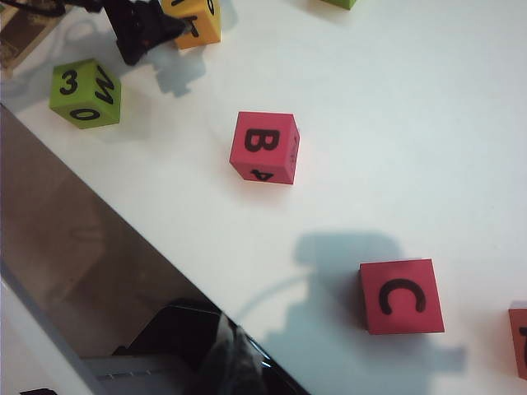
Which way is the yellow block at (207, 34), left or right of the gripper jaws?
left
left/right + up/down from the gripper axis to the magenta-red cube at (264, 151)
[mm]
right: 1mm, then down: 55mm
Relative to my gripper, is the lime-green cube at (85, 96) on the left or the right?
left
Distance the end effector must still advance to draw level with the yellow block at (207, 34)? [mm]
approximately 386mm
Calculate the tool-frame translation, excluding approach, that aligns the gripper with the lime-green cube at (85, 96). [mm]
left: 184mm, then down: 32mm
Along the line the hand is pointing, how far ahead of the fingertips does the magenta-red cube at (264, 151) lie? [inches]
approximately 9.2in
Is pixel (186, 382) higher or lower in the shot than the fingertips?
lower
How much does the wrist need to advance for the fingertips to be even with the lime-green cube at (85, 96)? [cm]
approximately 31.4cm
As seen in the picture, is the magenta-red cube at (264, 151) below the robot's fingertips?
no
